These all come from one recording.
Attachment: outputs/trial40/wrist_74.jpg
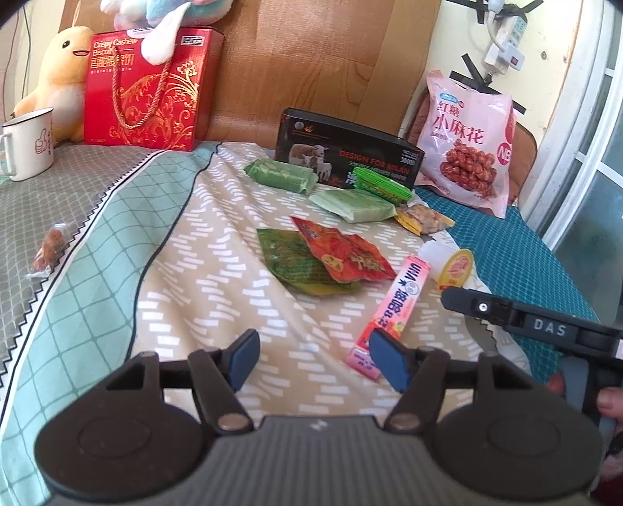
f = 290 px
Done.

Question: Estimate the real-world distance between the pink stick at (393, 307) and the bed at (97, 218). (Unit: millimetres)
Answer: 256 millimetres

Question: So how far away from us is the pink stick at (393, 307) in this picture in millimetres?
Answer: 188 millimetres

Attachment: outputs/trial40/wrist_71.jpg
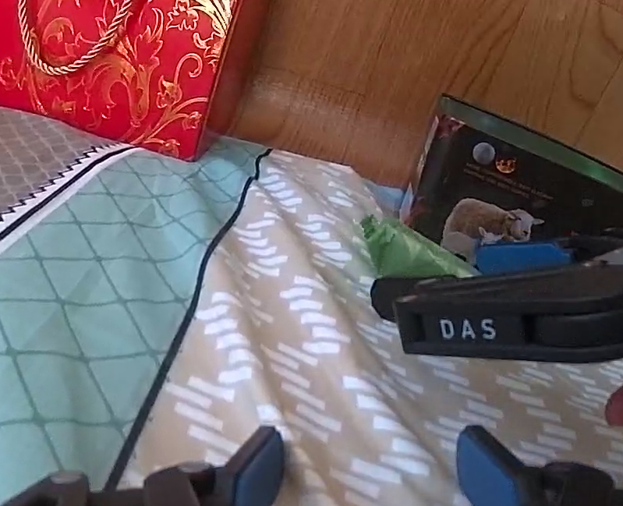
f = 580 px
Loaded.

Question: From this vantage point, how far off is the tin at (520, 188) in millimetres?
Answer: 278 millimetres

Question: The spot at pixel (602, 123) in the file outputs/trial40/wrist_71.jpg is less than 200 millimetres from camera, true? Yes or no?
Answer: no

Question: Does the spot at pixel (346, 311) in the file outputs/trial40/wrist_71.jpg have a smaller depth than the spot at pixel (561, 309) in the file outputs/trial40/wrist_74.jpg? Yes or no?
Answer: yes

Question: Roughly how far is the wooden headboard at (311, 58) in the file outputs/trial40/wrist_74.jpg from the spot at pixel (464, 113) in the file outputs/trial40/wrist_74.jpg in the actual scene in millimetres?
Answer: 288 millimetres

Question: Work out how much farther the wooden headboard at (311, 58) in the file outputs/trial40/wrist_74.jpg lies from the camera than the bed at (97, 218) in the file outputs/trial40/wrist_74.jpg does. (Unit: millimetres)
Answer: 202 millimetres

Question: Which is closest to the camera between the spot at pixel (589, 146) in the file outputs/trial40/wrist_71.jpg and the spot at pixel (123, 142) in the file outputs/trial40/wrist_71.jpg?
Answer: the spot at pixel (123, 142) in the file outputs/trial40/wrist_71.jpg

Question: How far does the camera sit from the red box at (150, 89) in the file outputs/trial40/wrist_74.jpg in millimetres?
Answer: 310 millimetres

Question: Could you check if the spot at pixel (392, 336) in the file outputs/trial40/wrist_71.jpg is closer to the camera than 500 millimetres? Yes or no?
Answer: yes

